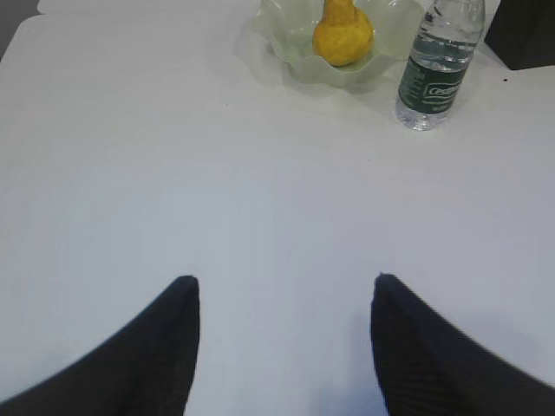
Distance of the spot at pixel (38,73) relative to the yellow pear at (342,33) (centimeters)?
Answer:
roughly 38.4 centimeters
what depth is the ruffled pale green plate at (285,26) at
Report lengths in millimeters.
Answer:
roughly 582 millimeters
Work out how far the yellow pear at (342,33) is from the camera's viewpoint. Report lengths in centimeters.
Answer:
roughly 51.6 centimeters
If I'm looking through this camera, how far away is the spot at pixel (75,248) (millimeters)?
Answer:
roughly 388 millimeters
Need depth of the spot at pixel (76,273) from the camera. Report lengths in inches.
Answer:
roughly 14.6 inches
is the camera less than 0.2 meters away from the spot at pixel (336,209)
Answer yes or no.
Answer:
no
